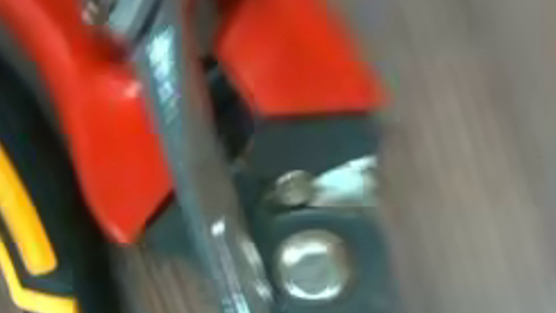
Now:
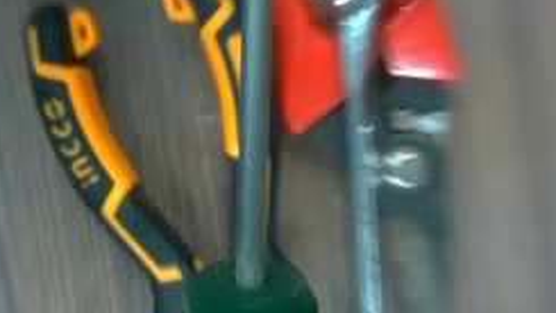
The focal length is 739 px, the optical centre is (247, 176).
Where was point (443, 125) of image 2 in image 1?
[361, 181]
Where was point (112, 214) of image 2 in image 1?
out of view
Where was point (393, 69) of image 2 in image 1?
[252, 111]
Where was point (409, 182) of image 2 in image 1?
[319, 290]
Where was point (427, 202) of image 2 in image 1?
[360, 308]
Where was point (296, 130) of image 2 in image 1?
[120, 238]
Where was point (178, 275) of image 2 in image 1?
out of view
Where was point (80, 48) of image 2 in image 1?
out of view
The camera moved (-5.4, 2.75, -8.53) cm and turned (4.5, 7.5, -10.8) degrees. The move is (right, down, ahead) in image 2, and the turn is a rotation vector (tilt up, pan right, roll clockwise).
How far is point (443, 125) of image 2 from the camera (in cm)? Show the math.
In image 1: (361, 181)
Lens distortion: small
Without the rotation = (361, 181) rotated by (-4.5, -7.5, 10.8) degrees = (256, 251)
Shift in x = 256 - 443 = -187 px
Pixels from centre = 256 - 247 = 9 px
Depth = (focal length * move right - pixels from centre * move ahead) / shift = (739 * (-5.4) - 9 * (-8.53)) / (-187) = (-3990.6 - (-76.77)) / (-187) = -3913.83 / (-187) = 20.9 cm
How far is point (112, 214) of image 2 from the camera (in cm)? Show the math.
In image 1: out of view, so can't triangulate
Estimated depth ≈ 19.8 cm
